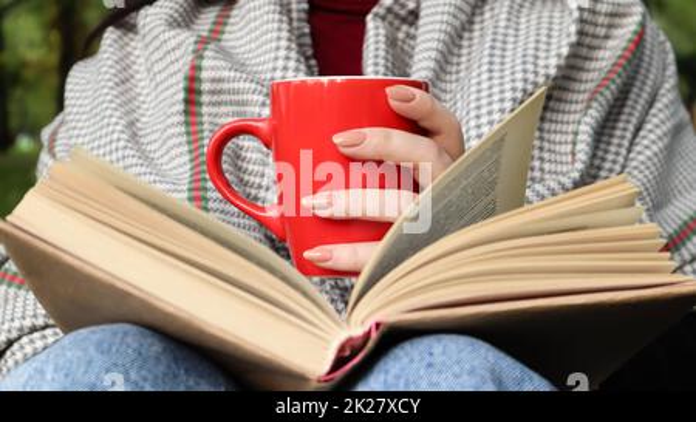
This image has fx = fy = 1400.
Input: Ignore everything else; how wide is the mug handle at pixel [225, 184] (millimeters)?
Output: 35 mm
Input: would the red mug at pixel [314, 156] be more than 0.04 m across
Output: Yes
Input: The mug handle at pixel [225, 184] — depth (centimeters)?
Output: 72.1 cm
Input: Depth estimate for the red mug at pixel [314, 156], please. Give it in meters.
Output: 0.679 m
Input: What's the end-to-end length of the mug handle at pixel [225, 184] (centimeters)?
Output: 6.5 cm
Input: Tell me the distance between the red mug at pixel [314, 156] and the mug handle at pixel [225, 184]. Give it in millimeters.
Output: 65 mm
